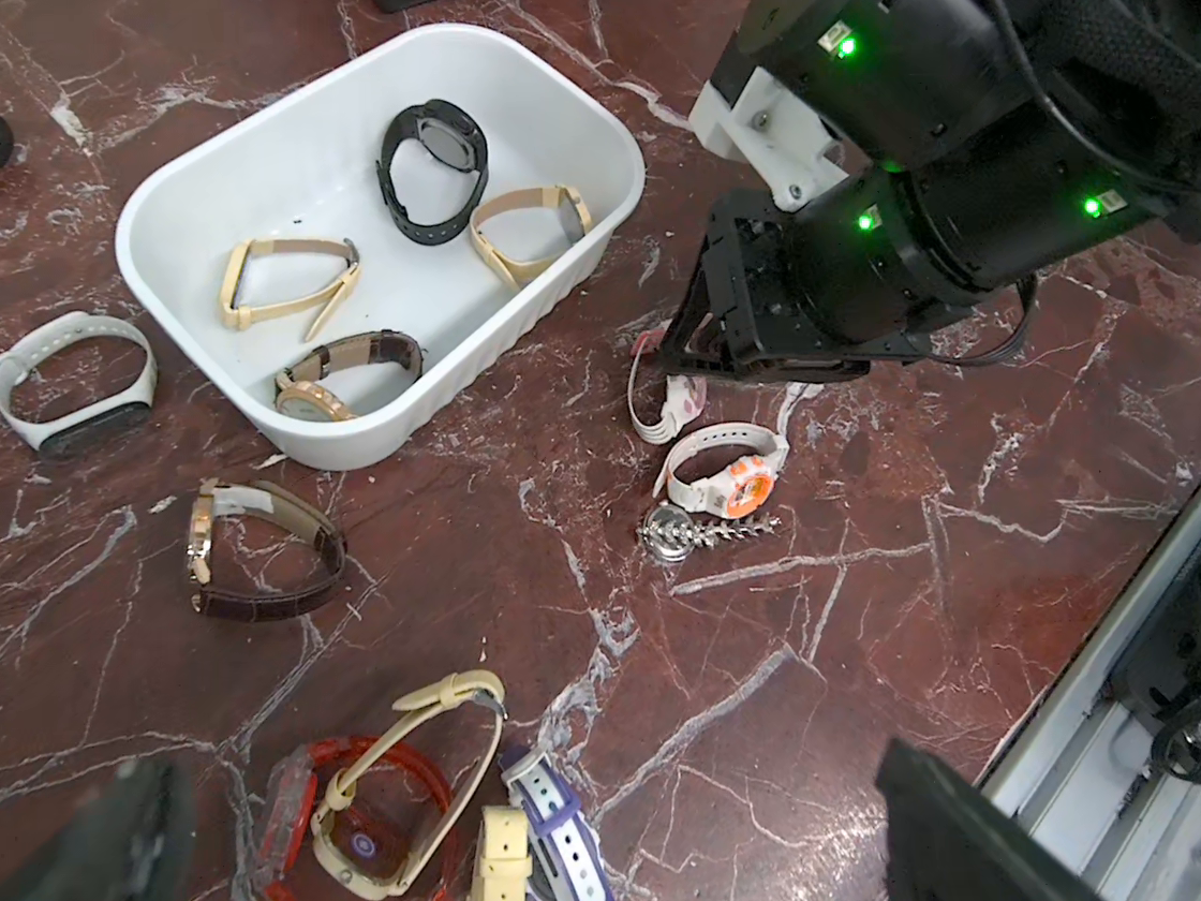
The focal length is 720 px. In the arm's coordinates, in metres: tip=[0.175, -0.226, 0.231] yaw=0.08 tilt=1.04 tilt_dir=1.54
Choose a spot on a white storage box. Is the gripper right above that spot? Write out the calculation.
White storage box: at (287, 174)
Going straight down, the gripper lands at: (433, 828)
Error right in the image: about -0.098 m
Error up in the image: about 0.288 m
Image right, in the arm's axes = (cos(yaw), sin(yaw)) = (cos(0.08), sin(0.08)) = (0.997, 0.080)
Image up, in the arm's axes = (-sin(yaw), cos(yaw)) = (-0.080, 0.997)
Move = error right * image right + error up * image up = -0.098 * (0.997, 0.080) + 0.288 * (-0.080, 0.997) = (-0.121, 0.279) m
New position = tip + move = (0.175, -0.226) + (-0.121, 0.279) = (0.054, 0.053) m
Length of the move = sqrt((-0.121)^2 + 0.279^2) = 0.304 m
Lined up (within 0.02 m)? 0.304 >= 0.02, so no
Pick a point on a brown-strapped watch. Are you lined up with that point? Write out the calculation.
Brown-strapped watch: at (266, 500)
Going straight down, the gripper lands at: (433, 828)
Error right in the image: about -0.081 m
Error up in the image: about 0.118 m
Image right, in the arm's axes = (cos(yaw), sin(yaw)) = (cos(0.08), sin(0.08)) = (0.997, 0.080)
Image up, in the arm's axes = (-sin(yaw), cos(yaw)) = (-0.080, 0.997)
Move = error right * image right + error up * image up = -0.081 * (0.997, 0.080) + 0.118 * (-0.080, 0.997) = (-0.090, 0.111) m
New position = tip + move = (0.175, -0.226) + (-0.090, 0.111) = (0.085, -0.115) m
Length of the move = sqrt((-0.090)^2 + 0.111^2) = 0.143 m
Lined up (within 0.02 m)? 0.143 >= 0.02, so no
